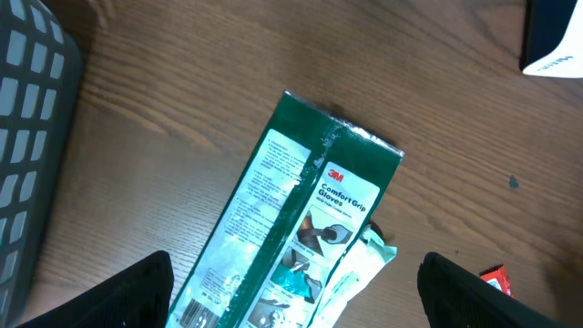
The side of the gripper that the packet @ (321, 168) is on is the right.
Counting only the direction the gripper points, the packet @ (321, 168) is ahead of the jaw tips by 0.196 m.
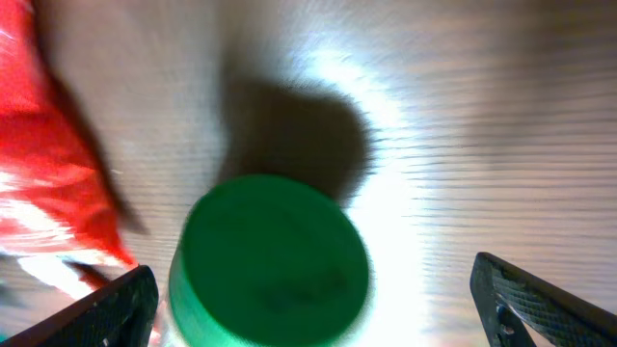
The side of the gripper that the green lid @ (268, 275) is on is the left.
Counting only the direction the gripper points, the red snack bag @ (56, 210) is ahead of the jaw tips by 0.031 m.
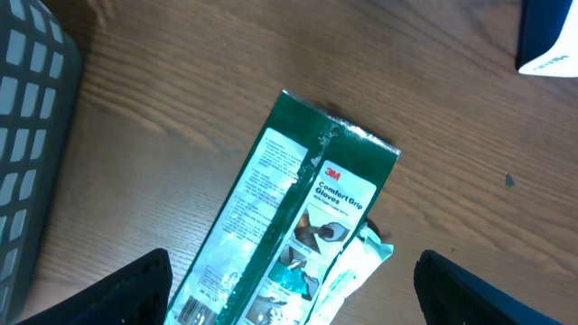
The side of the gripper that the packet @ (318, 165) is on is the right.
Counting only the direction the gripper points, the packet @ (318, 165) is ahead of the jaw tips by 0.197 m.
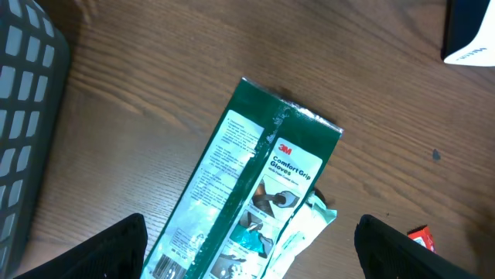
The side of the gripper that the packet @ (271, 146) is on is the right.
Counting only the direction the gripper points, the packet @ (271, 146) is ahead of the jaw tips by 0.194 m.
